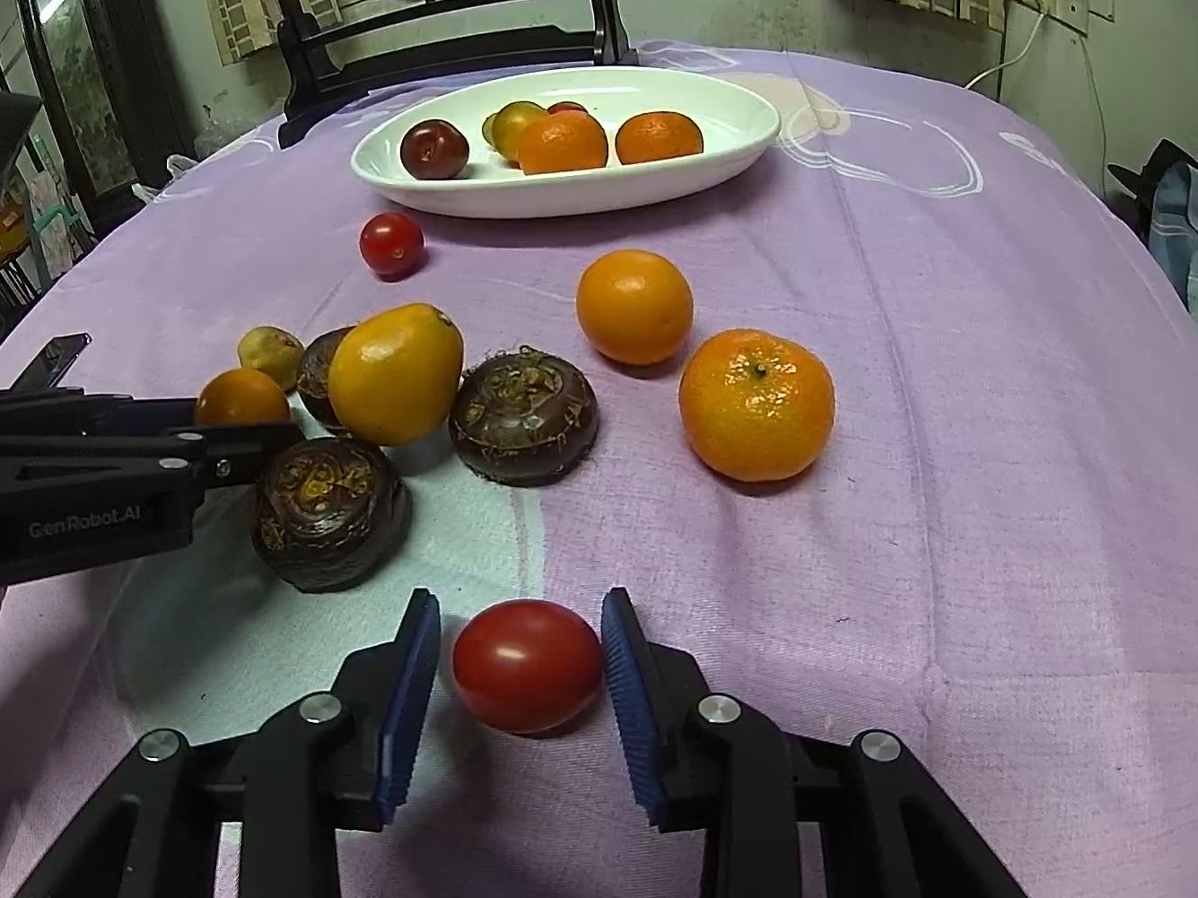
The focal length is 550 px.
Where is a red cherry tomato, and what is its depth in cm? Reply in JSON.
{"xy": [526, 658], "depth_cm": 10.1}
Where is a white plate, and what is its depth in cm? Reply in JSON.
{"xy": [735, 118], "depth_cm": 27.8}
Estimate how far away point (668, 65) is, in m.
0.41
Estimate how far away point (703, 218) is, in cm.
23.2
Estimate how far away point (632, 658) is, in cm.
9.4
